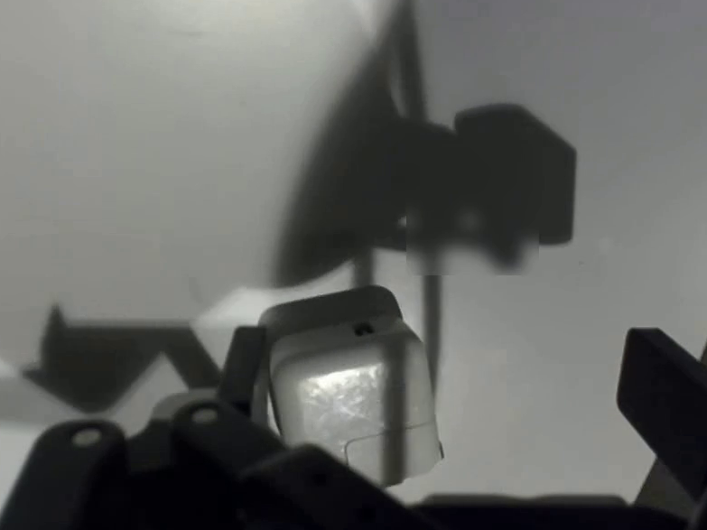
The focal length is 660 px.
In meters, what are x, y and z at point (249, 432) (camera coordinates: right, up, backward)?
(-0.017, -0.028, -0.110)

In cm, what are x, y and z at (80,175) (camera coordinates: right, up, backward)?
(-8.0, 2.6, -19.0)

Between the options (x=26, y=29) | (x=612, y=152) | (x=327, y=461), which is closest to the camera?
(x=327, y=461)

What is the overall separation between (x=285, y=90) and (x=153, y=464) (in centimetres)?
12.2

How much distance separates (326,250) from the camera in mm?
206

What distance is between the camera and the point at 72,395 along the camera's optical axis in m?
0.201

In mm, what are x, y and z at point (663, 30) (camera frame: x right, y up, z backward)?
(96, 73, -209)

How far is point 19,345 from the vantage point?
19.6 cm

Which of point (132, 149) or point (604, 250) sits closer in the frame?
point (132, 149)

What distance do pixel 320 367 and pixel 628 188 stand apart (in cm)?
11.6

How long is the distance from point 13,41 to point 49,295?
0.241ft

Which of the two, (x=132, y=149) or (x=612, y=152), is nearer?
(x=132, y=149)

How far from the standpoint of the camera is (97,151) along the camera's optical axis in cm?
18.9

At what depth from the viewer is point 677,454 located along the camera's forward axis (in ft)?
0.453

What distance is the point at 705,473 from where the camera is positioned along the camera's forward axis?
0.427ft

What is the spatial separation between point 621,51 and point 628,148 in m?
0.030

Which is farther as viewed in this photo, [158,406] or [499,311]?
[499,311]

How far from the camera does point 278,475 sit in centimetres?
9.1

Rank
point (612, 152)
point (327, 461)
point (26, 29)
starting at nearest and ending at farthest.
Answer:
point (327, 461) < point (26, 29) < point (612, 152)

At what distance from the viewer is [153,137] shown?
19.1 cm

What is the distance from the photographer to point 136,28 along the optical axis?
18.5 centimetres

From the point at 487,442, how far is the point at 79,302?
0.140 m

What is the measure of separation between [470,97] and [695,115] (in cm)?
7.4
